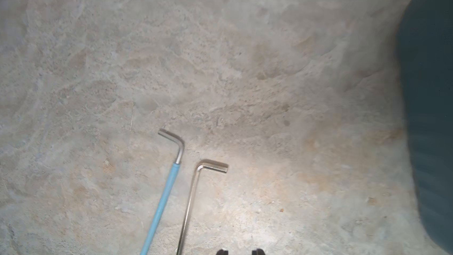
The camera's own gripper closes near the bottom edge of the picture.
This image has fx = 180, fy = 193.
Question: What advance is still needed to bring the fingertips level with the silver hex key near x=189, y=213?
Answer: 7.6 cm

Question: Relative to where the hand is now, is the blue-sleeved hex key near x=162, y=204 left or right?
Answer: left

Question: how far are the fingertips from the storage box near x=446, y=124?
Answer: 15.5 cm

